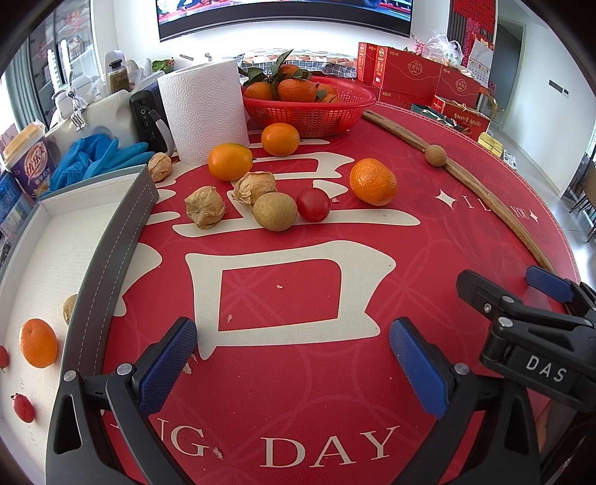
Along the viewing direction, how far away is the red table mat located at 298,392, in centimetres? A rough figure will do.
~9 centimetres
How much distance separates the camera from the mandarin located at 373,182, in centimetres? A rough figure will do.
~14 centimetres
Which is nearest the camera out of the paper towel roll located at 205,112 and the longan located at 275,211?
the longan
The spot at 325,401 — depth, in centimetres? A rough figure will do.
~9 centimetres
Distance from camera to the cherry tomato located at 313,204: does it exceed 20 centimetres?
no
